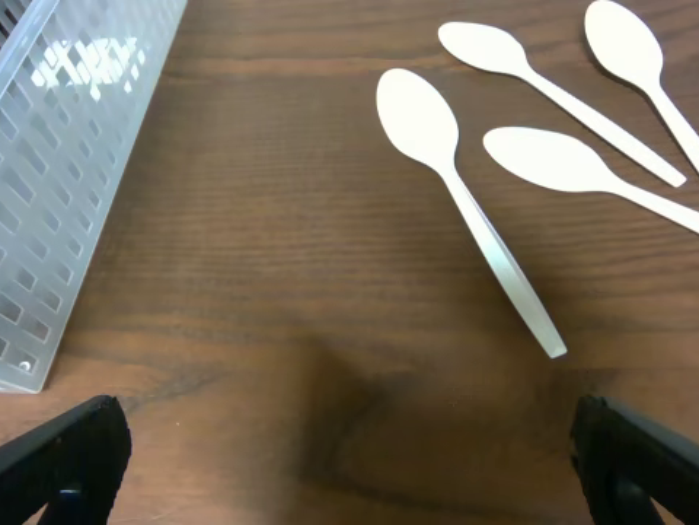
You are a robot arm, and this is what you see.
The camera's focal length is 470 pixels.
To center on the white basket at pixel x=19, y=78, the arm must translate left.
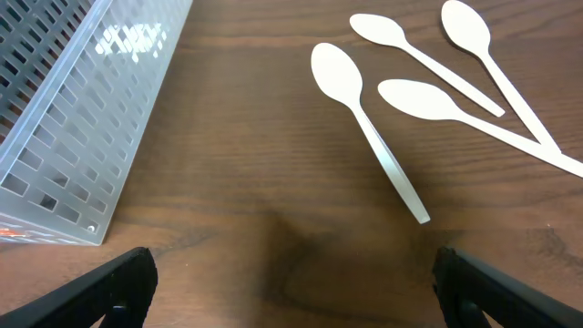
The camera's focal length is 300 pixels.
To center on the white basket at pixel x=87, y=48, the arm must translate left.
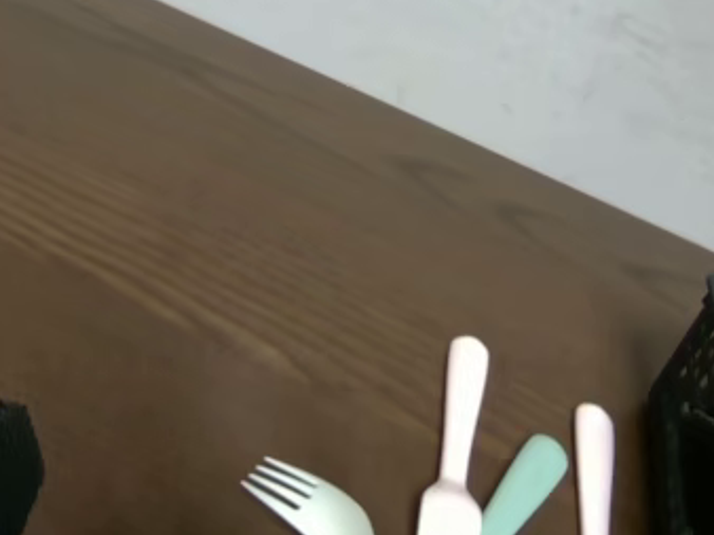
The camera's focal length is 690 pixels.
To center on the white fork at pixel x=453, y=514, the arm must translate right.
